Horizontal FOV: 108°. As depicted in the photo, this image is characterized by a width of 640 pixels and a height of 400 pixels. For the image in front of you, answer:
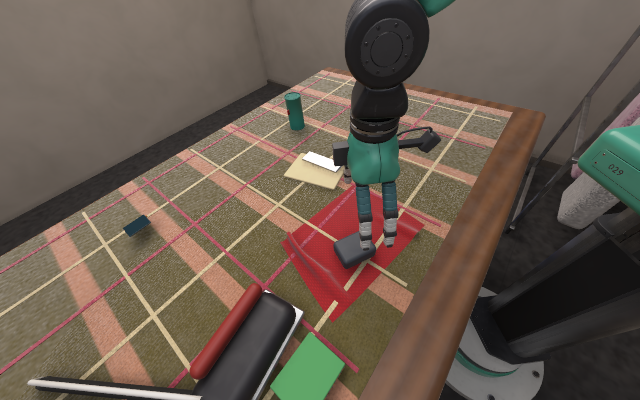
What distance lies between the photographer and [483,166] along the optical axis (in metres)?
0.683

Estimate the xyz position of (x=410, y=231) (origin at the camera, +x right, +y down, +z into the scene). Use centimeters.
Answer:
(21.1, 7.4, 55.1)

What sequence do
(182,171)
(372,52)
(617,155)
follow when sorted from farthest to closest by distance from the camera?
1. (182,171)
2. (617,155)
3. (372,52)

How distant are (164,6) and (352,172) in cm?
268.3

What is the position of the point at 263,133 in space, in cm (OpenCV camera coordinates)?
(-21.5, -25.3, 89.8)

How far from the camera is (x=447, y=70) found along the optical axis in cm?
176.4

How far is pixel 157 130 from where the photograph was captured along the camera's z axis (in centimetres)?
234.8

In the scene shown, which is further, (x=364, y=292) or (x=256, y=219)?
(x=256, y=219)

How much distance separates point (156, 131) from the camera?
2.345 m

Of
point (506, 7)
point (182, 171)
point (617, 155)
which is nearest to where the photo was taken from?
point (617, 155)

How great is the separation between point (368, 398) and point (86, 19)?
8.929ft

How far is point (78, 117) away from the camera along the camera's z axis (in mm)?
1875

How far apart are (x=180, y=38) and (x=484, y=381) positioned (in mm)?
3184

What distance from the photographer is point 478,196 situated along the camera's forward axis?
0.615 m

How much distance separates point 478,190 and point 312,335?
0.552 m

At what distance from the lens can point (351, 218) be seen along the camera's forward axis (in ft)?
1.969

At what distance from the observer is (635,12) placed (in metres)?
1.127

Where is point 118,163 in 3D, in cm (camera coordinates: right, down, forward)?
(-188.8, -34.2, 220.9)

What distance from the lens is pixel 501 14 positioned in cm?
140.9

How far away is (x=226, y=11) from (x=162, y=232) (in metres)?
2.693

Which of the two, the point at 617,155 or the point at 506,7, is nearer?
the point at 617,155

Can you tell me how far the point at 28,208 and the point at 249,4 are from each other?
2737 mm

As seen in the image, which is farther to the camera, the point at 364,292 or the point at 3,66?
the point at 3,66
